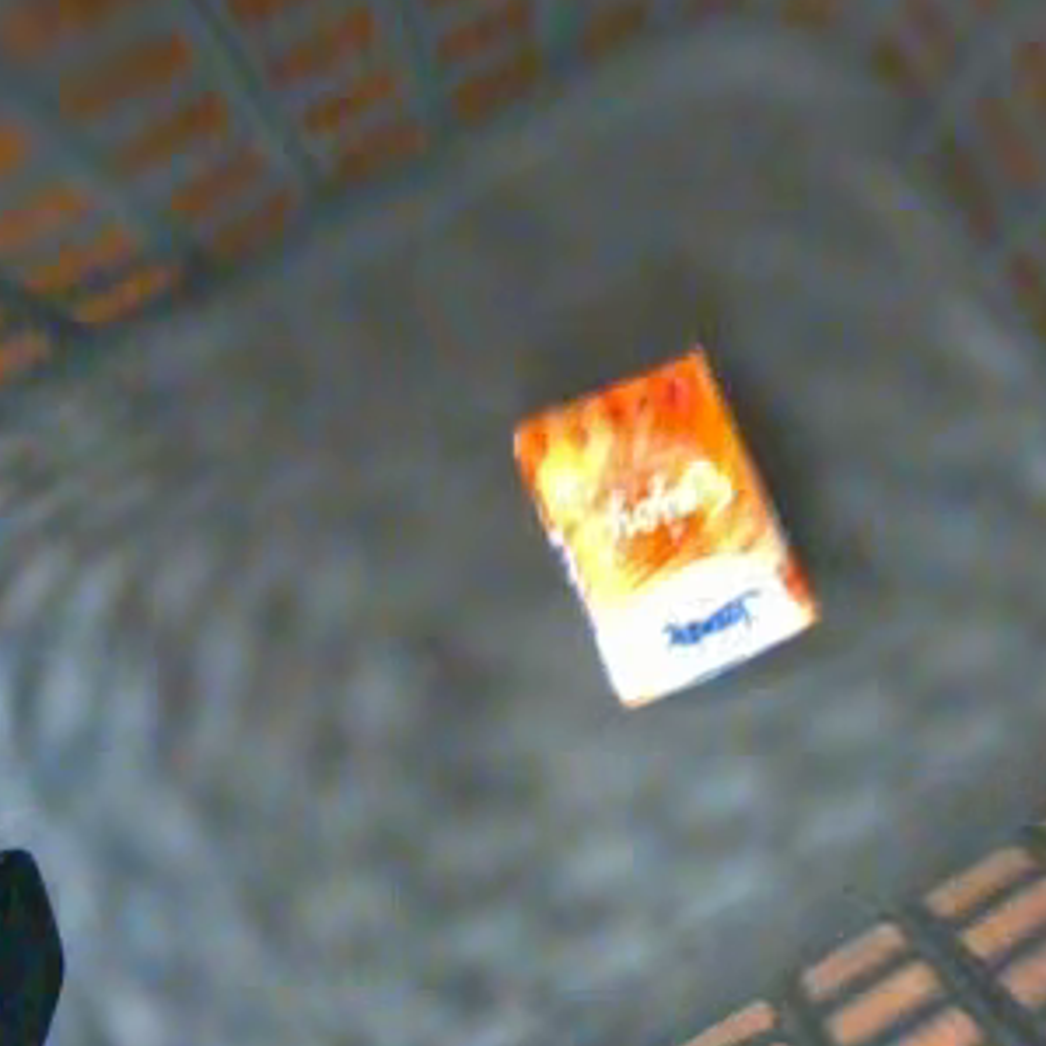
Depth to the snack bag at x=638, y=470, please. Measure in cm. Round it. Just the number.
28
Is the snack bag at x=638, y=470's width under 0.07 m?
Yes
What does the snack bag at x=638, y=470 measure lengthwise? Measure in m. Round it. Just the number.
0.07
